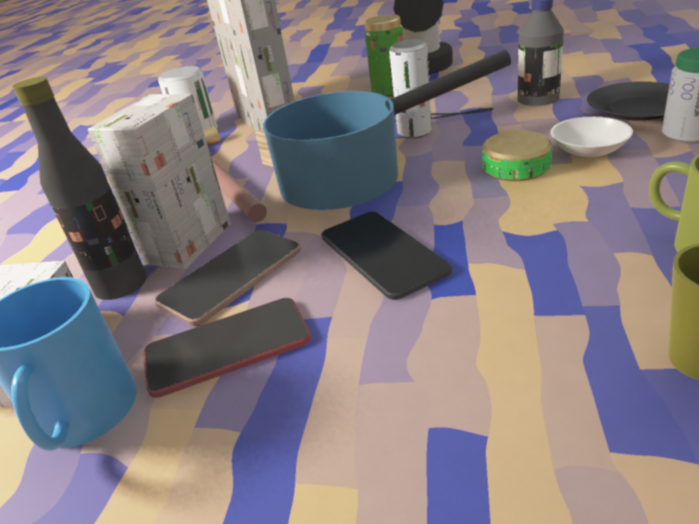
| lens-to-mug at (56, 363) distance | 41.9 cm. |
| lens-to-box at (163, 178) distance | 60.7 cm. |
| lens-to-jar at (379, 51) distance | 99.9 cm. |
